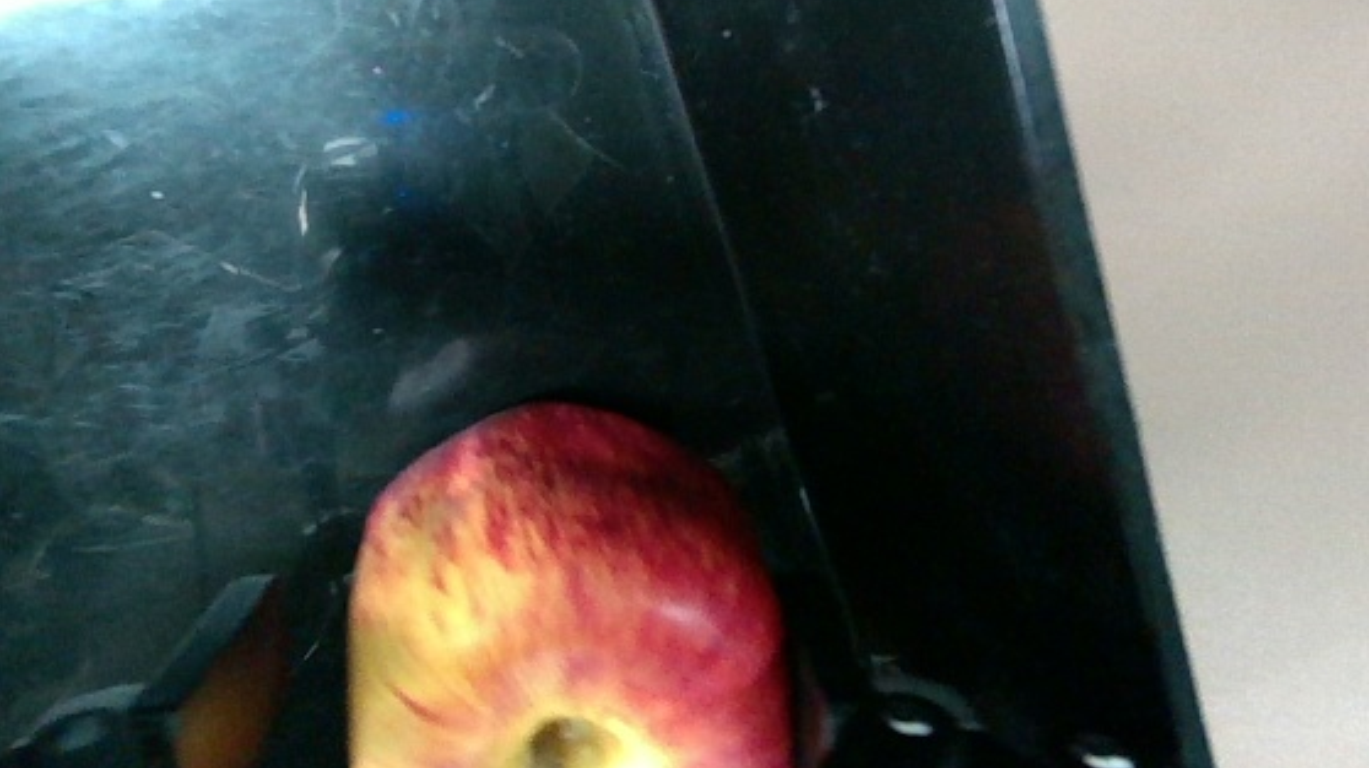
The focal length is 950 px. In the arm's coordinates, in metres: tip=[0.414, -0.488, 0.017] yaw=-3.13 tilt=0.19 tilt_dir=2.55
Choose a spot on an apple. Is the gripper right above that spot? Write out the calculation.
Apple: at (563, 624)
Spot straight below the gripper: (531, 605)
Offset right in the image ~ -0.001 m
Offset up in the image ~ 0.027 m
Image right, in the arm's axes = (cos(yaw), sin(yaw)) = (cos(-3.13), sin(-3.13)) = (-1.000, -0.012)
Image up, in the arm's axes = (-sin(yaw), cos(yaw)) = (0.012, -1.000)
Move = offset right * image right + offset up * image up = -0.001 * (-1.000, -0.012) + 0.027 * (0.012, -1.000) = (0.001, -0.027) m
Target = tip + move = (0.414, -0.488) + (0.001, -0.027) = (0.415, -0.515) m
Length of the move = sqrt(0.001**2 + (-0.027)**2) = 0.027 m
Lined up (within 0.02 m)? 0.027 >= 0.02, so no
